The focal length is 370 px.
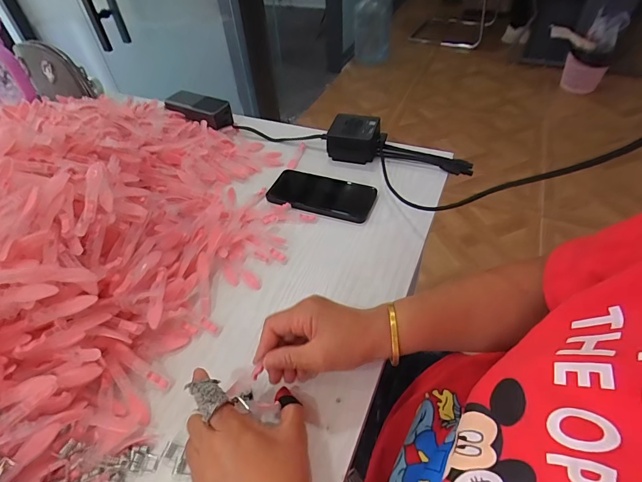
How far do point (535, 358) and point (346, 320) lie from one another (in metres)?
0.149

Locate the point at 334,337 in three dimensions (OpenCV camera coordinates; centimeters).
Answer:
(1.2, 8.4, 32.5)

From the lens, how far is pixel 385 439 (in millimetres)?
414

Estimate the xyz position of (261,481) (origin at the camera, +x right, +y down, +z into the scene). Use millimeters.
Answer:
(-43, 175, 270)

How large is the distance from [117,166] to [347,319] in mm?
358

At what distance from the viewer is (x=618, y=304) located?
0.803ft

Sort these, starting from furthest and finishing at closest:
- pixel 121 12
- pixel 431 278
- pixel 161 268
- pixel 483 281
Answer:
pixel 121 12
pixel 431 278
pixel 161 268
pixel 483 281

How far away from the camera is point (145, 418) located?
14.13 inches

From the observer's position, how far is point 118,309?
391 millimetres

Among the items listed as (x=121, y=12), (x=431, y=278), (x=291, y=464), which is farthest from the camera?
(x=121, y=12)

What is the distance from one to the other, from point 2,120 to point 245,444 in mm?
467

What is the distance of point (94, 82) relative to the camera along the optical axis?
782mm

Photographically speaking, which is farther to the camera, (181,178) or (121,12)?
(121,12)

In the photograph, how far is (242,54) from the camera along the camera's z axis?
1565 millimetres

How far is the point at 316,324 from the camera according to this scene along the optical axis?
326mm

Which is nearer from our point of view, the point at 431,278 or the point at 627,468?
the point at 627,468

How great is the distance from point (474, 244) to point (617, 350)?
1.497m

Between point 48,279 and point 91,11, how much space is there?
1.974m

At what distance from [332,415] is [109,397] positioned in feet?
0.713

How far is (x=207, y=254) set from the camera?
477 mm

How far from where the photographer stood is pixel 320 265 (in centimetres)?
48.3

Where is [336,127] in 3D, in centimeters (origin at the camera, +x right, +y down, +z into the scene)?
(2.5, -18.9, 61.9)

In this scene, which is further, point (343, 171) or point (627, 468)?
point (343, 171)
